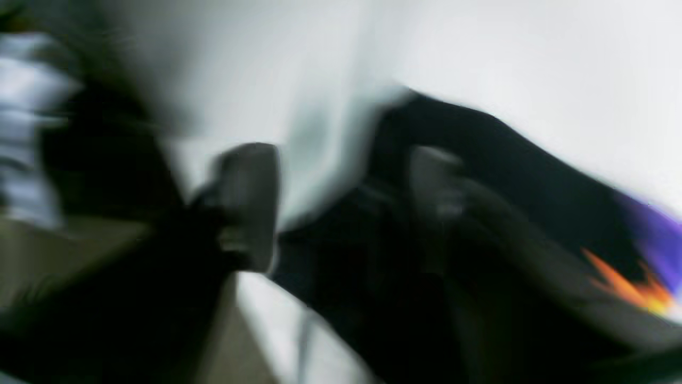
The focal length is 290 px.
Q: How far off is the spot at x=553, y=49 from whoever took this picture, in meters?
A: About 0.200 meters.
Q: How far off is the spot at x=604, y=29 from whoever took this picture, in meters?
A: About 0.192 meters.
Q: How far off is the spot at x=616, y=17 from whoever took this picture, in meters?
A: About 0.191 meters.
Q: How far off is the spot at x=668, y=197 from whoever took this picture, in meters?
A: About 0.164 meters.
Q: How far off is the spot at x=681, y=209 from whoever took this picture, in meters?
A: About 0.162 meters.
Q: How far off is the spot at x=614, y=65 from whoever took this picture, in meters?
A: About 0.186 meters.
